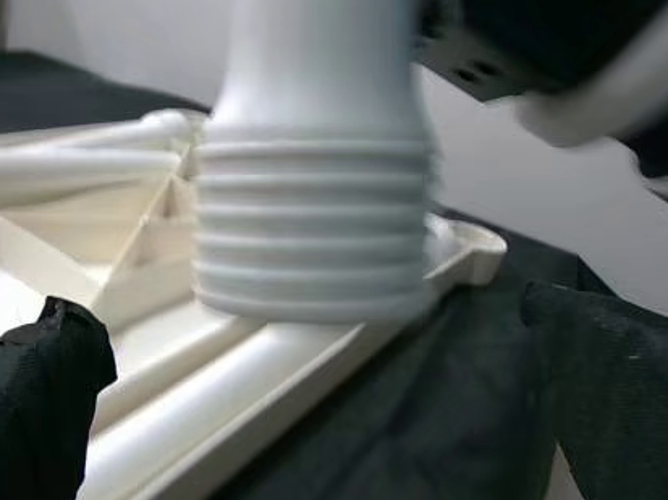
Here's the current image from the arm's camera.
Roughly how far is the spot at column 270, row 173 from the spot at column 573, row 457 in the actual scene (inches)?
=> 2.8
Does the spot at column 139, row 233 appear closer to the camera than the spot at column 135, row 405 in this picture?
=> No
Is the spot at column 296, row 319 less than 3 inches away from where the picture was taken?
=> No
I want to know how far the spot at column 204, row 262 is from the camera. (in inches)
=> 5.5
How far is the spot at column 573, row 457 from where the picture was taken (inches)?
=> 3.6
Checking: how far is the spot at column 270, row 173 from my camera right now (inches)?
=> 5.0
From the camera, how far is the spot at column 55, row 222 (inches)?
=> 15.9
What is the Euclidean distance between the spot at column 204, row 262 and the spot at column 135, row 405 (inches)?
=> 5.9
